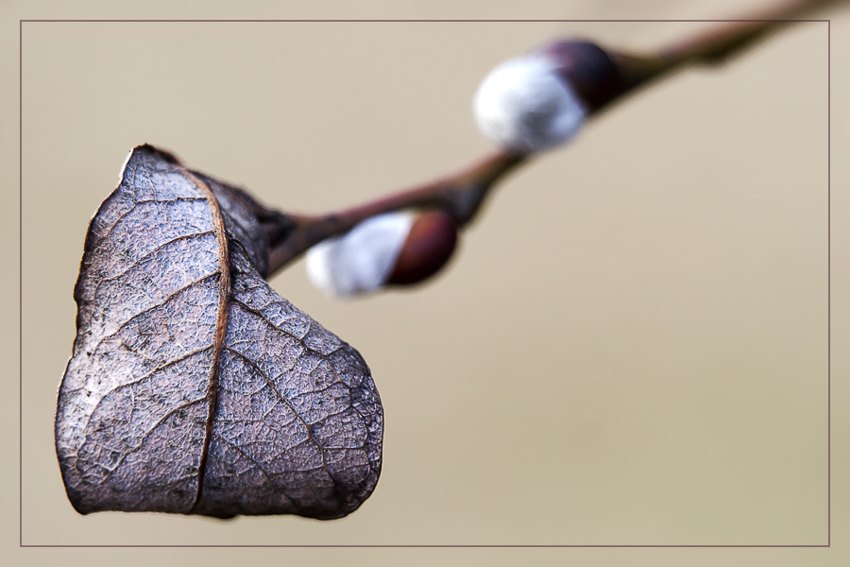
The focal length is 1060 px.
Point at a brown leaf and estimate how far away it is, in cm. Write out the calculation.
Pixel: (203, 367)
Edge pixels: (110, 197), (288, 511)
Size in the image = √((288 − 110)² + (511 − 197)²) = 361 px
Real size ≈ 2.3 cm
Depth = focal length × real size / size in the image = 1060 × 2.3 / 361 = 6.8 cm
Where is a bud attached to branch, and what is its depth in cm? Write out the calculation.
Pixel: (545, 95)
Edge pixels: (479, 128), (615, 63)
Size in the image = √((615 − 479)² + (128 − 63)²) = 151 px
Real size ≈ 1.2 cm
Depth = focal length × real size / size in the image = 1060 × 1.2 / 151 = 8.4 cm
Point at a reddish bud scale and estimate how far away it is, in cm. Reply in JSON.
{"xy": [586, 71], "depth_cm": 8.4}
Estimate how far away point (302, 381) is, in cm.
6.9
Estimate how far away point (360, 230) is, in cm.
8.1
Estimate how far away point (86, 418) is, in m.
0.068
